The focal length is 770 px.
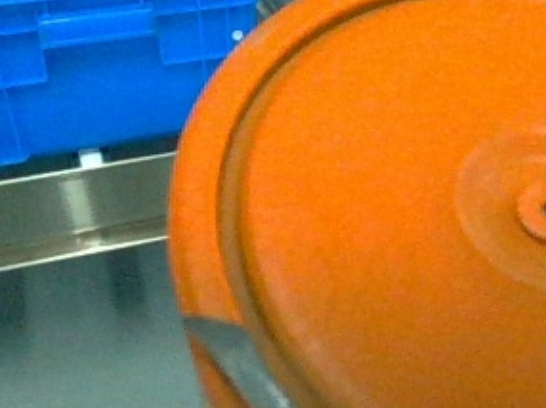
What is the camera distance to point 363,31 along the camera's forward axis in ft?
0.218

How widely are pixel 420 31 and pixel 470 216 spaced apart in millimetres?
16

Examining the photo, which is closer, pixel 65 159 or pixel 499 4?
pixel 499 4

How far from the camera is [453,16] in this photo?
2.62 inches

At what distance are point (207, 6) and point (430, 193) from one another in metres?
0.693

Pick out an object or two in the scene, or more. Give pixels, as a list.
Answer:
- orange cap [535,315]

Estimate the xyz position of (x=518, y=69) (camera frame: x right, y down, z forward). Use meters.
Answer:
(0.021, -0.011, 0.065)

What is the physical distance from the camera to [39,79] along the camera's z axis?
72.1cm

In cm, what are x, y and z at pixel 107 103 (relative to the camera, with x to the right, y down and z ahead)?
(-15.9, -9.6, 75.9)

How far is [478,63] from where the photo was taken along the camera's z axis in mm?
65

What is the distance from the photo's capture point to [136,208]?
75.7 centimetres

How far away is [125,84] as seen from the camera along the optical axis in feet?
2.470

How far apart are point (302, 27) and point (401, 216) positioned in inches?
0.71

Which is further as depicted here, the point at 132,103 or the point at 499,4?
the point at 132,103

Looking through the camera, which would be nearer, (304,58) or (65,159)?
(304,58)

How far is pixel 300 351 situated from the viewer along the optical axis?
0.220 ft

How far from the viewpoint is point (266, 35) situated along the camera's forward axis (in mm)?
67
